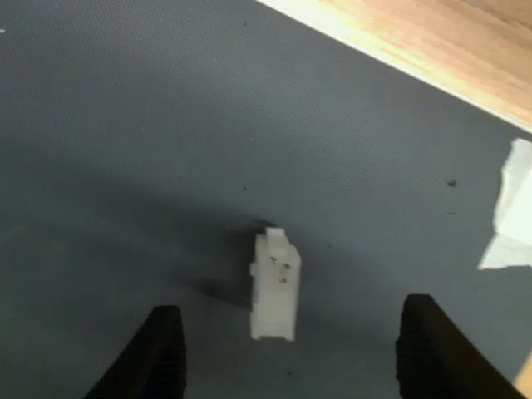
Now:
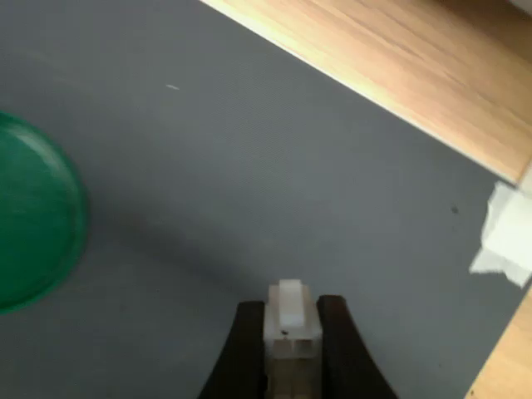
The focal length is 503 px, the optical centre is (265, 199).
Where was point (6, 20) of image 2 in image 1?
out of view
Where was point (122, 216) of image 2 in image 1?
out of view
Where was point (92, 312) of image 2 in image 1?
out of view
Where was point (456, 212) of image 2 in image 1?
[455, 186]
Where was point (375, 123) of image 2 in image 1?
[324, 63]
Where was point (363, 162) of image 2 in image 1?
[311, 123]
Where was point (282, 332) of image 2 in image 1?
moved
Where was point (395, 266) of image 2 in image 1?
[369, 268]
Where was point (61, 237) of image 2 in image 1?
out of view
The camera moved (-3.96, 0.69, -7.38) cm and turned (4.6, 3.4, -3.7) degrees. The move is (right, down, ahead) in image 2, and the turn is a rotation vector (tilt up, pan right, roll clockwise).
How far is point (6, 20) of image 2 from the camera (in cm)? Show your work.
Match in image 1: out of view, so can't triangulate
Depth by eye ~ 20.9 cm
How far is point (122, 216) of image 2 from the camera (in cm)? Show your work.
Match in image 1: out of view, so can't triangulate
Depth by eye ~ 22.7 cm
